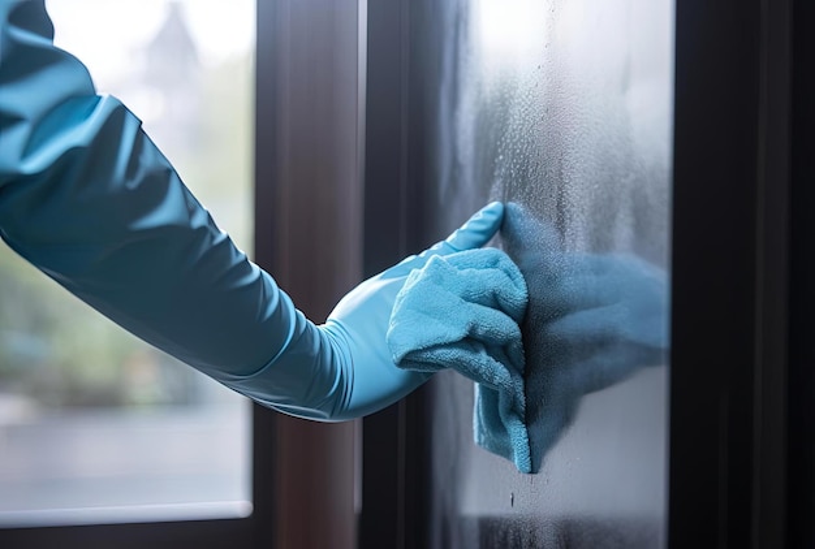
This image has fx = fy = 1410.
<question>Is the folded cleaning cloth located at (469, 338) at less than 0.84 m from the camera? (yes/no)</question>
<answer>no</answer>
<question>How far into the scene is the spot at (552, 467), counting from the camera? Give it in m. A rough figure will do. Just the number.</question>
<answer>1.03</answer>
